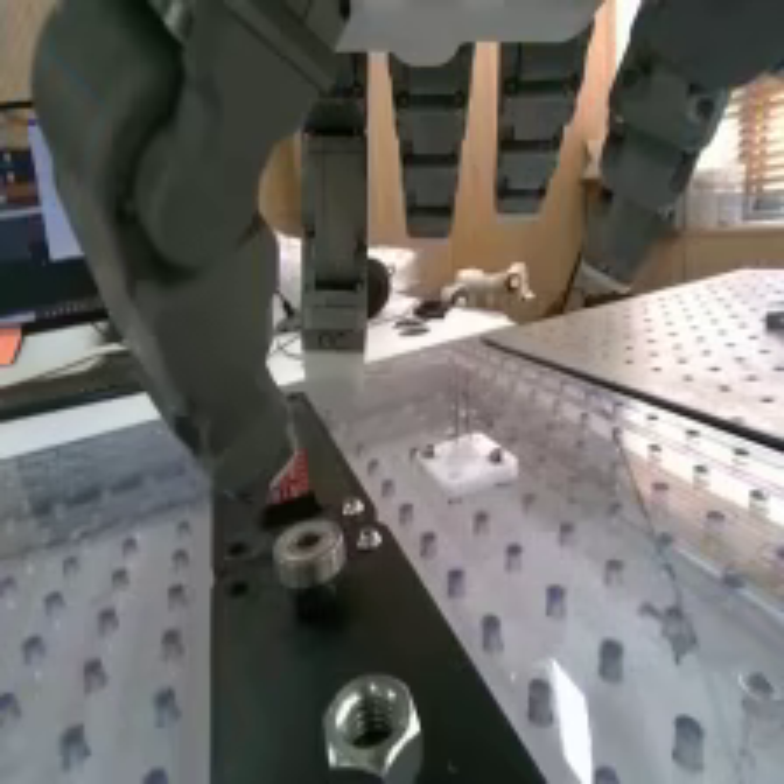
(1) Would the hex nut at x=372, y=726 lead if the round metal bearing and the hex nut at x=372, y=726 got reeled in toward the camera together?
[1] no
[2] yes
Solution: [2] yes
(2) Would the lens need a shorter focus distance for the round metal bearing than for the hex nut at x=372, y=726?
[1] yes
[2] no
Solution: [2] no
